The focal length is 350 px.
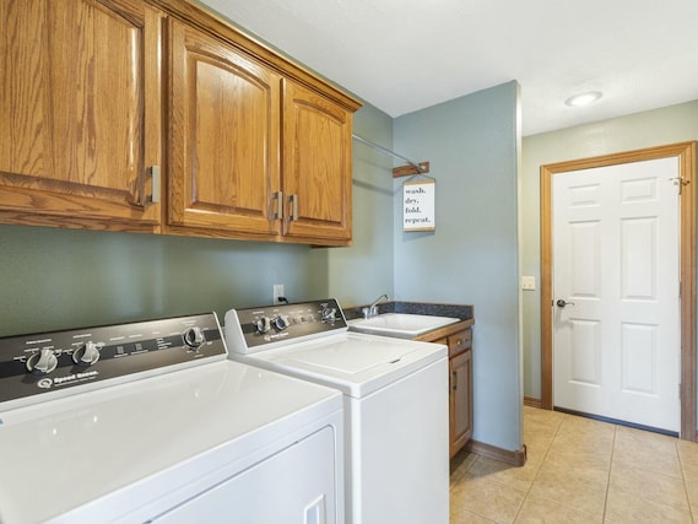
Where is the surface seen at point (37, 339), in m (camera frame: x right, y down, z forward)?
(-0.84, 0.21, 0.94)

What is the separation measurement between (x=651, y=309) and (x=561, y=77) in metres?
1.82

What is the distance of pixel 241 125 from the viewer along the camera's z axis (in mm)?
1313

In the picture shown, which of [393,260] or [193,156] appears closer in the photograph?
[193,156]

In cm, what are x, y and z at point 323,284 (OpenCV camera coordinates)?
(-15, 13, 211)

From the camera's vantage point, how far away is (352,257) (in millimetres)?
2342

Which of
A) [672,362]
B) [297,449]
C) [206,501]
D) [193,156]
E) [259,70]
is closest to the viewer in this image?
[206,501]

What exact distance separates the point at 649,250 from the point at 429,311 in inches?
67.5

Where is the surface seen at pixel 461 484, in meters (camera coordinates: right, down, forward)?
(0.65, 1.28, 2.04)

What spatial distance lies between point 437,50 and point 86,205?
72.0 inches

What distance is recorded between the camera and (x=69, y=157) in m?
0.91

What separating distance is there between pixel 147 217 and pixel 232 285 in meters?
0.63

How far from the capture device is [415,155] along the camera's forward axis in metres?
2.65

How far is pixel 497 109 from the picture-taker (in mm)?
2280

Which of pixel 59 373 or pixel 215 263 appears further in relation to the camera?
pixel 215 263

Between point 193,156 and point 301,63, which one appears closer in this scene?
point 193,156

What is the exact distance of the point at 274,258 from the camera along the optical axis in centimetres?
183

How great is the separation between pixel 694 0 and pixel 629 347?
2.25m

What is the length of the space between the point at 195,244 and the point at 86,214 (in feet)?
1.87

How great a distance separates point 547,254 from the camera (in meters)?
3.00

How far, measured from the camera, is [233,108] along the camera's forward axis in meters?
1.29

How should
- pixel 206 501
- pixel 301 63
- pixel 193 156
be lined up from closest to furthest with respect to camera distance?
pixel 206 501 < pixel 193 156 < pixel 301 63

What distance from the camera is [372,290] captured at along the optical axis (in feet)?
8.26
